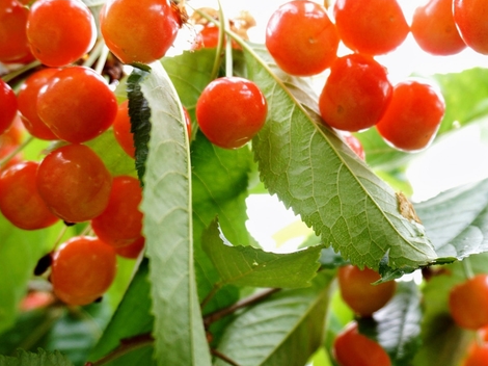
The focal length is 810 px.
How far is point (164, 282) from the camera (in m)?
0.140
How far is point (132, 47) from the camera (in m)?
0.172
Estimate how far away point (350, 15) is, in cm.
18.6
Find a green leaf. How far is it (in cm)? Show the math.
Pixel: (329, 178)
Endpoints: (242, 45), (402, 267)
Size in the image = √((402 − 242)² + (267 − 45)²) = 274 px
Actual size ≈ 6.1 cm
Distance = focal length × actual size / size in the image = 810 × 6.1 / 274 = 18.0 cm
